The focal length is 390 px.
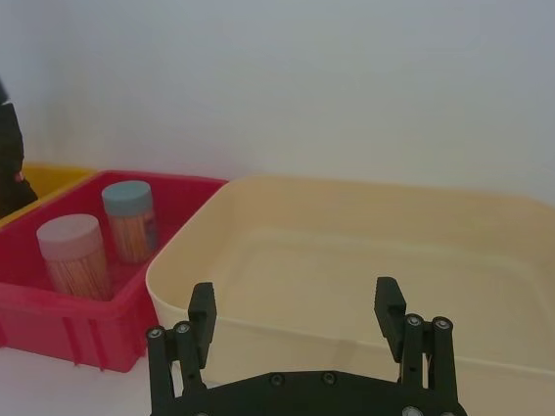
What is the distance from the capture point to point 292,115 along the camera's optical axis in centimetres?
43.3

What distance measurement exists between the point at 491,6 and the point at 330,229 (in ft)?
0.902

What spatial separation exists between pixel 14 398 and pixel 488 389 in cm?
32.0

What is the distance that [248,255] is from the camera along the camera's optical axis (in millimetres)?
442

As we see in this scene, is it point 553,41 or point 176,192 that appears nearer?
point 553,41

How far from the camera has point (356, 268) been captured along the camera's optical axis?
0.420m

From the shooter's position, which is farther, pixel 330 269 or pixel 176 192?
pixel 176 192

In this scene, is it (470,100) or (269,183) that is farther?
(269,183)

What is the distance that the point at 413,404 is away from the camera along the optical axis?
0.338 ft

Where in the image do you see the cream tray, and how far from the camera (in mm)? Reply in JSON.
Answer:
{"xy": [356, 267], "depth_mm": 422}

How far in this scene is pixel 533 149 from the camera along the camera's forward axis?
1.297 feet

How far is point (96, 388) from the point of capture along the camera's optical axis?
0.942 feet

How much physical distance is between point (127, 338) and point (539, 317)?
357mm

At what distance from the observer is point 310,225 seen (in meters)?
0.467

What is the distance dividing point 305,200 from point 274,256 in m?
0.077

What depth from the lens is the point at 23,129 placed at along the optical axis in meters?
0.516

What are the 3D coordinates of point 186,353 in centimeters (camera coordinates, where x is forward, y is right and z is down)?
(13.9, -3.3, 5.3)

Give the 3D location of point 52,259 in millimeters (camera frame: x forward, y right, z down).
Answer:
(322, -189, 44)
